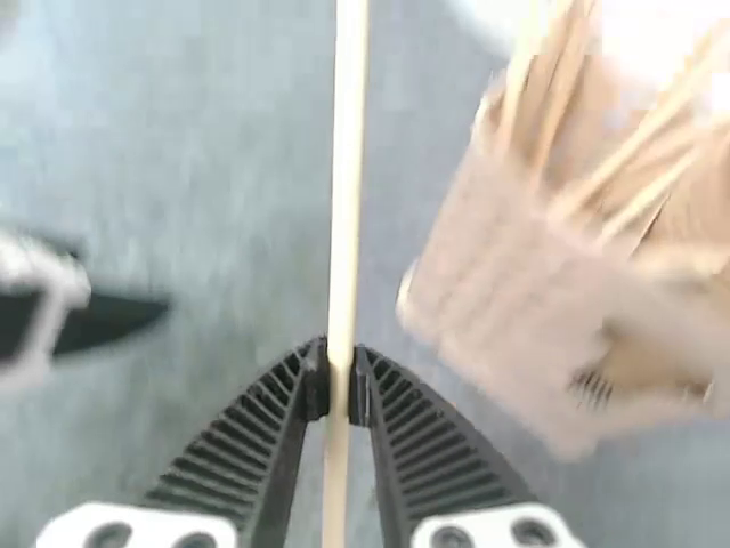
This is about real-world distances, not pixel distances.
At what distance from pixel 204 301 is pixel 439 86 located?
0.916 ft

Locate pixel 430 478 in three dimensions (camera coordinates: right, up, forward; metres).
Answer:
(0.012, -0.035, 0.087)

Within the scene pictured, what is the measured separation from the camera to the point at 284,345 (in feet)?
1.050

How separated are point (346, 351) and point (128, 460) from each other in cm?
20.9

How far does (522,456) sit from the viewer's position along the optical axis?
0.301 m

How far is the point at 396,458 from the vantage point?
0.092m

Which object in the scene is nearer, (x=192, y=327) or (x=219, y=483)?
(x=219, y=483)

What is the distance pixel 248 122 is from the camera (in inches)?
15.79

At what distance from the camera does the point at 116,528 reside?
0.073m

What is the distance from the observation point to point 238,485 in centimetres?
8.6

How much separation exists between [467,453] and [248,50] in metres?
0.422

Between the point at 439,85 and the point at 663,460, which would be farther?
the point at 439,85

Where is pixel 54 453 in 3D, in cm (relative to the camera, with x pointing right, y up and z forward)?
(-16.2, -9.7, 27.5)

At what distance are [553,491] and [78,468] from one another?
0.259 m

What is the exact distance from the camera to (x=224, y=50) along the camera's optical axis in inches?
17.04

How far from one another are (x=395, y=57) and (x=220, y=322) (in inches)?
11.40

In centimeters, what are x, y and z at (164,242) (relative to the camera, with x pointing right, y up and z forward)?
(-12.9, 1.8, 34.3)

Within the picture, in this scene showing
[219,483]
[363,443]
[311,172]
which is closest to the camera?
[219,483]

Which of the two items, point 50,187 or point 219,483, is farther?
point 50,187

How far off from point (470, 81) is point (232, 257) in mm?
269

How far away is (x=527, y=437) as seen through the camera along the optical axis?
1.005 feet

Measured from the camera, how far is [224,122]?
398 mm

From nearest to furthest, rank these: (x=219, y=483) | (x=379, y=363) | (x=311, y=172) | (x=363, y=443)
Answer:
1. (x=219, y=483)
2. (x=379, y=363)
3. (x=363, y=443)
4. (x=311, y=172)
